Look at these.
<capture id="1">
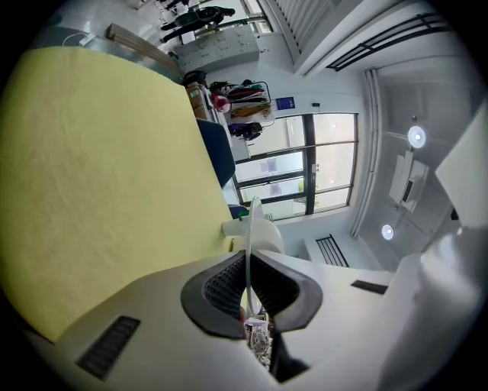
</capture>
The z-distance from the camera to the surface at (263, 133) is 300 cm.
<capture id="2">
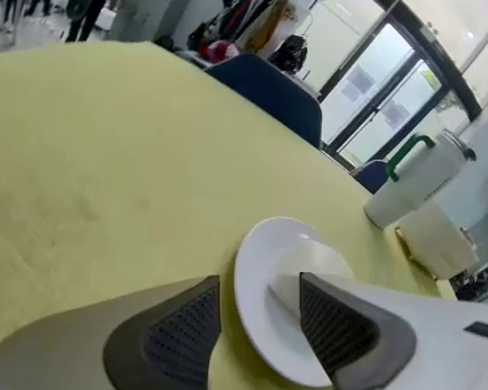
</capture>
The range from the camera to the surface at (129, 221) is 13 cm.
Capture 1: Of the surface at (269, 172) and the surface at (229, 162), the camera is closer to the surface at (229, 162).
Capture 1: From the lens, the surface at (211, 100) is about 159 cm away.
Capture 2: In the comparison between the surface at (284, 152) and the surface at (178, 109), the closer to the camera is the surface at (178, 109).
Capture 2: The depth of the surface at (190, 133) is 24 cm.
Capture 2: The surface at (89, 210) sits 12 cm from the camera.
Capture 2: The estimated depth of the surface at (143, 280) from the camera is 11 cm.
